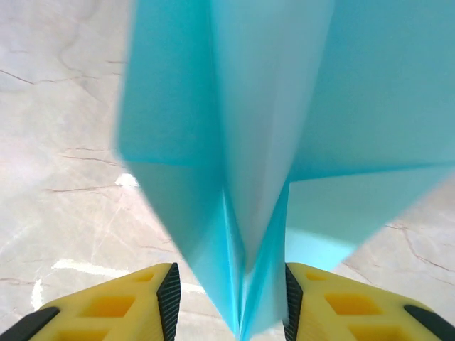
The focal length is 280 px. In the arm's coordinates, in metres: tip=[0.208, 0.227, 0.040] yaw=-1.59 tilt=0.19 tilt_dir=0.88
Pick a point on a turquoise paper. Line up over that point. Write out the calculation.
Turquoise paper: at (285, 124)
Going straight down, the gripper lands at: (238, 228)
Error right in the image ≈ 0.018 m
Error up in the image ≈ 0.045 m
Image right, in the arm's axes = (cos(yaw), sin(yaw)) = (cos(-1.59), sin(-1.59)) = (-0.019, -1.000)
Image up, in the arm's axes = (-sin(yaw), cos(yaw)) = (1.000, -0.019)
Move = error right × image right + error up × image up = 0.018 × (-0.019, -1.000) + 0.045 × (1.000, -0.019) = (0.045, -0.019) m
Target = tip + move = (0.208, 0.227) + (0.045, -0.019) = (0.253, 0.208) m
Distance to move = √(0.045² + (-0.019)²) = 0.049 m
Already lined up (within 0.02 m)? 0.049 ≥ 0.02, so no
